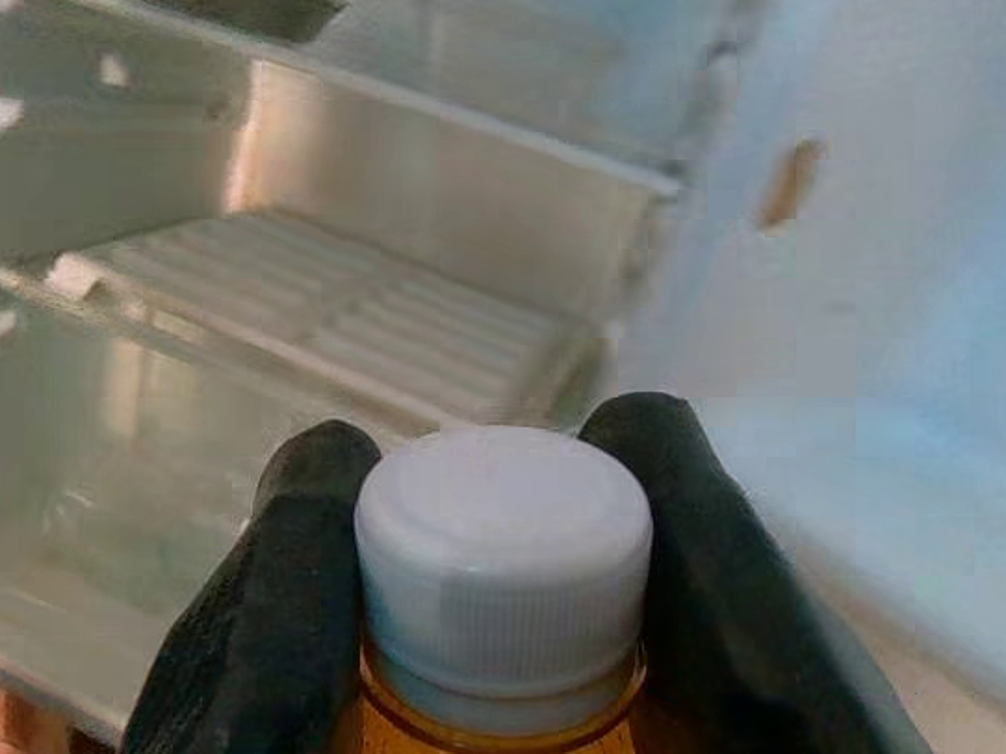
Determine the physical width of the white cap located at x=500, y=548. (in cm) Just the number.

2.6

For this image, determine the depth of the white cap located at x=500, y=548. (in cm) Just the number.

6.3

